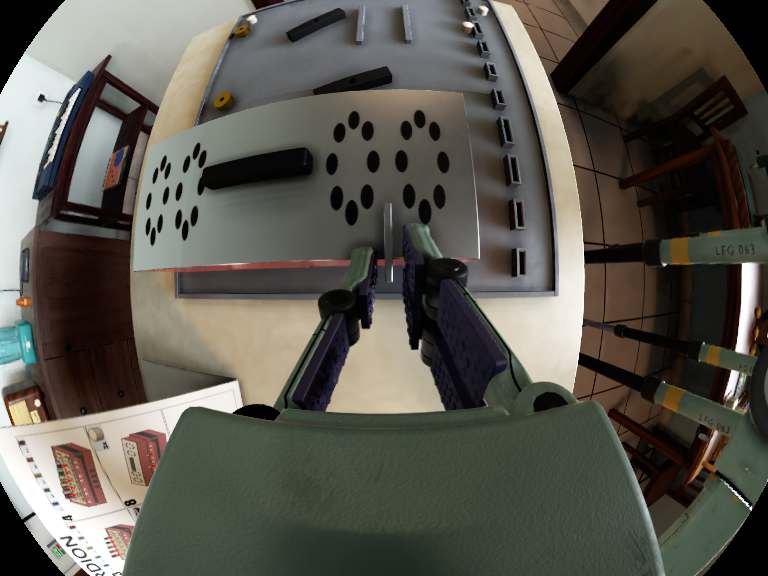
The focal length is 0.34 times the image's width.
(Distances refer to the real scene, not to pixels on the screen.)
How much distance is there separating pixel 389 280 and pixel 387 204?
0.131ft

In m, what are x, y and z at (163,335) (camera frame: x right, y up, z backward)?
(-0.287, -0.062, -0.248)

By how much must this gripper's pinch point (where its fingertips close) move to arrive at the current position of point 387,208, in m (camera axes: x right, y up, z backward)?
(-0.001, 0.036, -0.001)

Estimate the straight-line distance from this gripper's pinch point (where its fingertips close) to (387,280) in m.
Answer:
0.004

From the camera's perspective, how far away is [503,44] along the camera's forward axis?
0.698 feet

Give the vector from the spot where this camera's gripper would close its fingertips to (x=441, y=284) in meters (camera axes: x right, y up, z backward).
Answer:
(0.015, -0.005, 0.048)

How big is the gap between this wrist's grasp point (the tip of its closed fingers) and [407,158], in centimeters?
7.6

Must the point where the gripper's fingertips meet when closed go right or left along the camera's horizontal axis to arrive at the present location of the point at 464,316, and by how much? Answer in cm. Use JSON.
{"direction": "right", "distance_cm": 1.8}

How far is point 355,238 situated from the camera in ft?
0.487

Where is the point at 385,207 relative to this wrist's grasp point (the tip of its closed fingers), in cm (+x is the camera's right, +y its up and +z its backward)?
(-0.2, 3.6, -0.1)

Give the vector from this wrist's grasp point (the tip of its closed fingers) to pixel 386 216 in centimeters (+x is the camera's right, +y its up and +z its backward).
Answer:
(-0.2, 3.2, -0.1)

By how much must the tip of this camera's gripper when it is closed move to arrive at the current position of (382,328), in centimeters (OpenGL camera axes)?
(-0.5, -4.4, -11.0)

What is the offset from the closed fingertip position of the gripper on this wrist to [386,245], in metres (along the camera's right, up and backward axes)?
(-0.002, 0.016, -0.002)

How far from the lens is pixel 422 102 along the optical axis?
5.65 inches

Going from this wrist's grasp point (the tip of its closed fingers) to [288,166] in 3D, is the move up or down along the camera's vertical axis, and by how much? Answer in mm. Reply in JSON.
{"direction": "up", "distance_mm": 65}

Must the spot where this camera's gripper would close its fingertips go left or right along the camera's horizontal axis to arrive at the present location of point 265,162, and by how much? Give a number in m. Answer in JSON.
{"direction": "left", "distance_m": 0.074}

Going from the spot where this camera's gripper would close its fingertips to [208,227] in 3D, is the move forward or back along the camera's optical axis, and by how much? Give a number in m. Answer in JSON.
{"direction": "forward", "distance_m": 0.020}

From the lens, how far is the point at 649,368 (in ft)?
3.308
